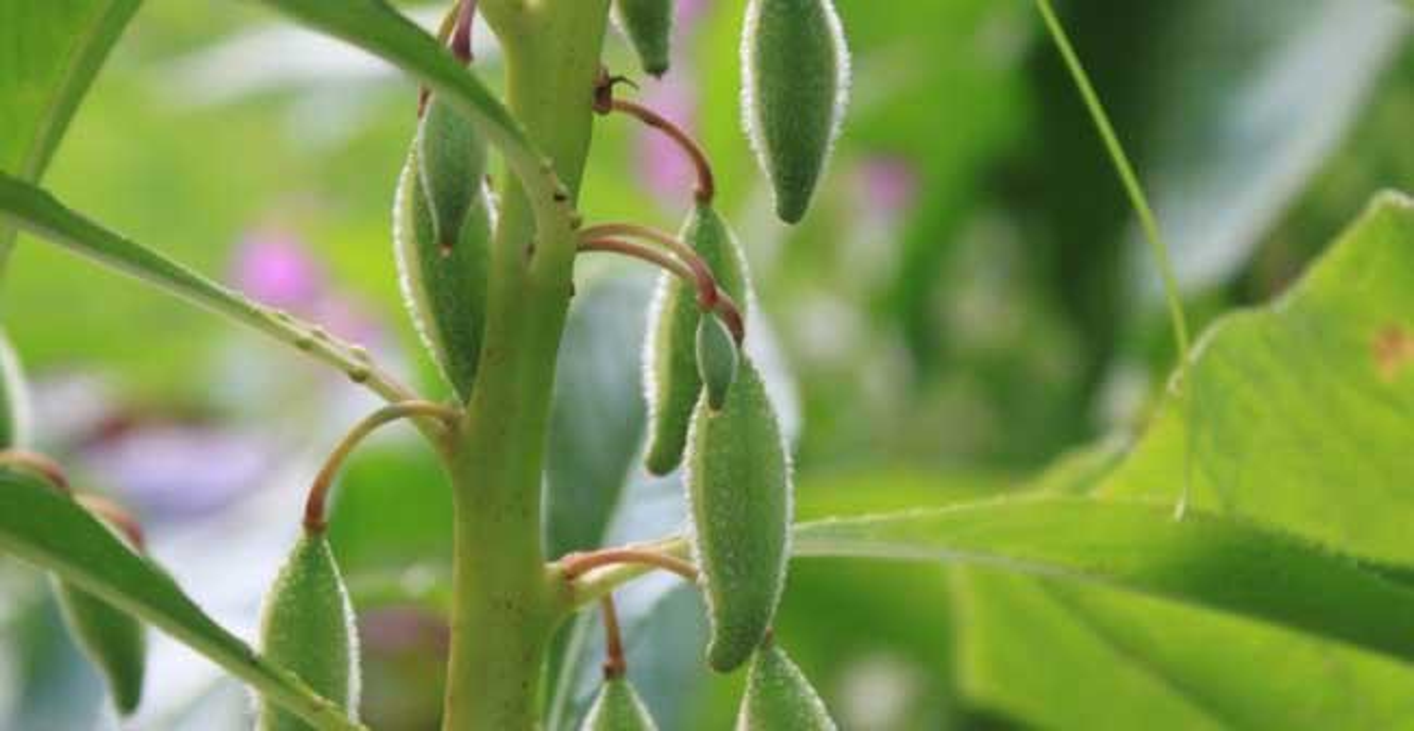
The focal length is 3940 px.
> How much does the green seed pod at pixel (738, 516) measure along its longest side? Use m. No need to be exact. Tell me briefly.
Somewhere around 0.02 meters.
> How far is the green seed pod at pixel (738, 516) from me, looking through this camera? Use m. No need to be exact. Tell me briefly.
Roughly 0.25 meters.
